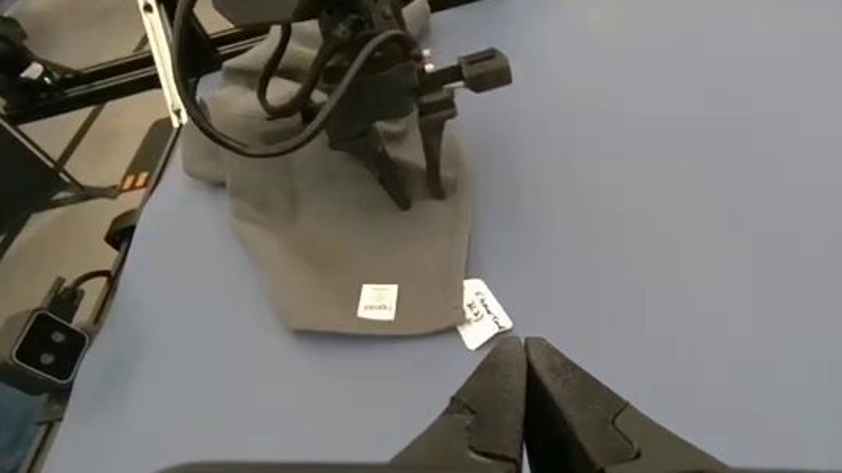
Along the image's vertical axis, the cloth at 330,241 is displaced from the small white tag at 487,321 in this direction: up.
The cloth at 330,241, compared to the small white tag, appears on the left side in the image.
